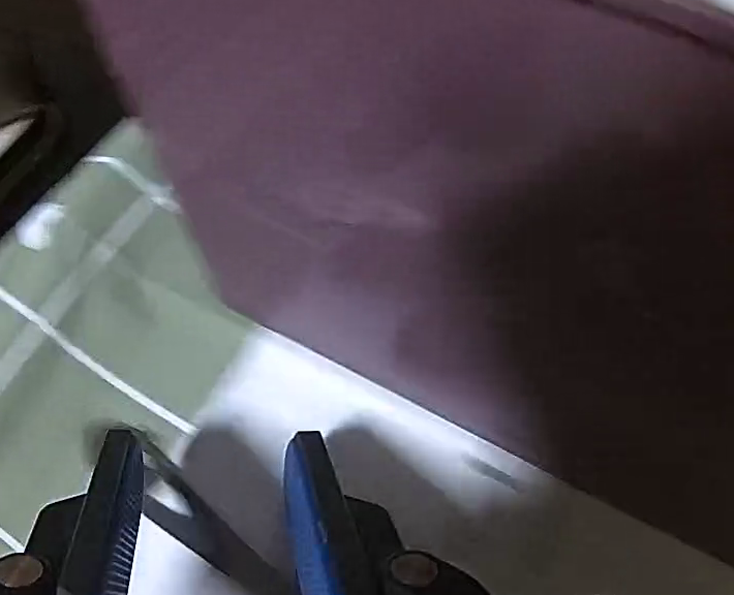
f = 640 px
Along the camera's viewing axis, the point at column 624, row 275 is 8 cm out.
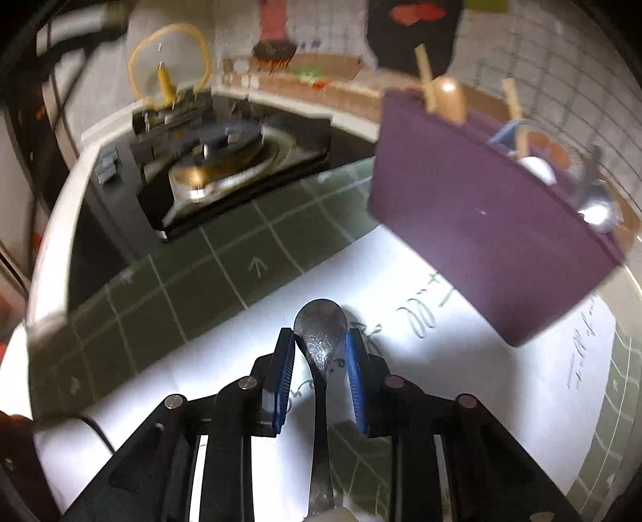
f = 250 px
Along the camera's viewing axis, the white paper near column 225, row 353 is 14 cm out.
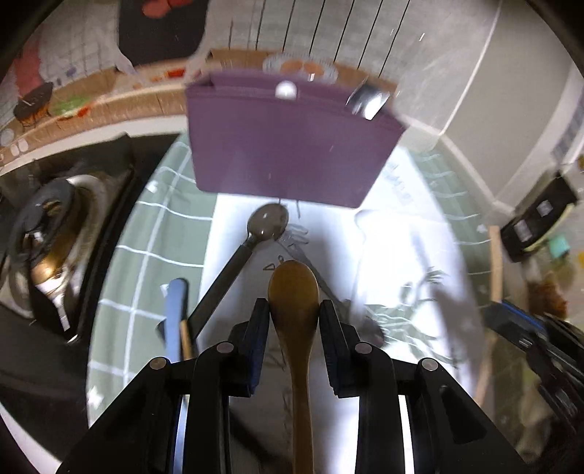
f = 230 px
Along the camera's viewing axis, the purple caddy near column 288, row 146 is 17 cm out.
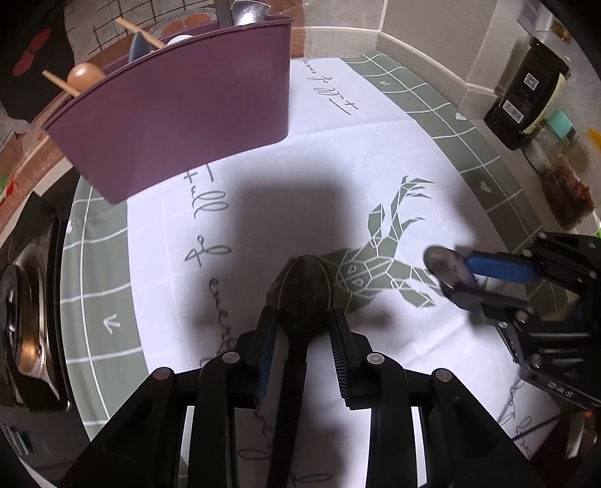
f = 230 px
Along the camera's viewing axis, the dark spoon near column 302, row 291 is 13 cm out.
